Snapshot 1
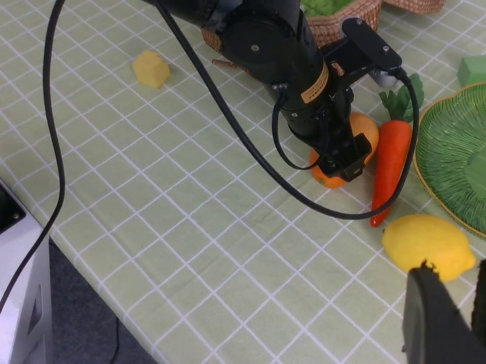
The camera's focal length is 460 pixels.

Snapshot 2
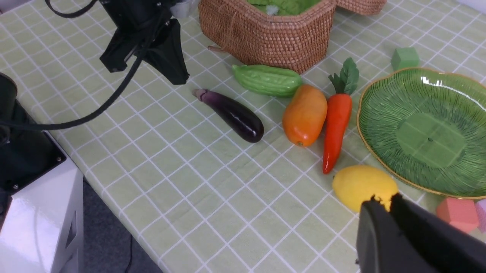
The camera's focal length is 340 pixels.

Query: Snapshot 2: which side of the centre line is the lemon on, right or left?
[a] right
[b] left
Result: [a]
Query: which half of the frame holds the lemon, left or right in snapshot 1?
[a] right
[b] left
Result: [a]
